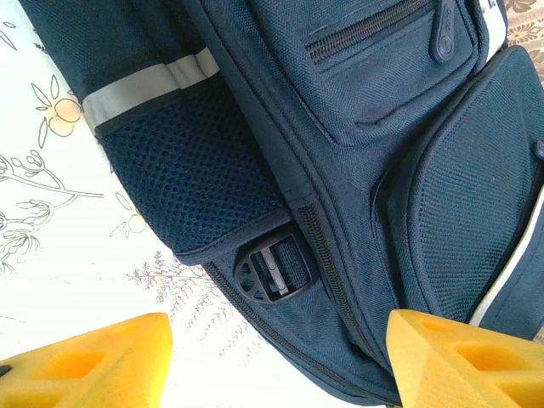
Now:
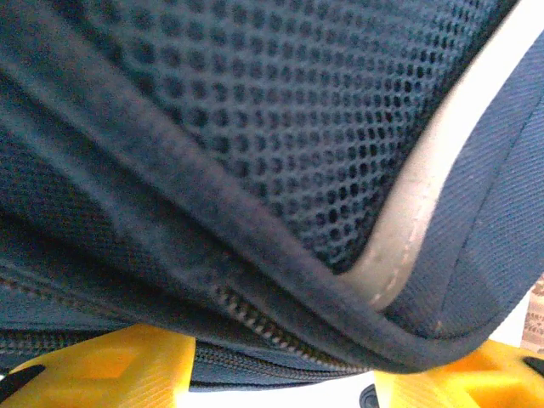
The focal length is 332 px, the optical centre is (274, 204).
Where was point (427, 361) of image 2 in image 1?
on the gripper
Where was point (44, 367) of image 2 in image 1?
on the gripper
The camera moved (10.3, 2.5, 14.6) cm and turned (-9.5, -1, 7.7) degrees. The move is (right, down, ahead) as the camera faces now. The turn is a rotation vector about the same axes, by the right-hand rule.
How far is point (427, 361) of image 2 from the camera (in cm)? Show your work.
Match in image 1: it moves with the camera, so can't triangulate
Estimated depth ≈ 6.1 cm
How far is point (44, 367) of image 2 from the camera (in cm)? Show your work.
Match in image 1: it moves with the camera, so can't triangulate
Estimated depth ≈ 6.4 cm
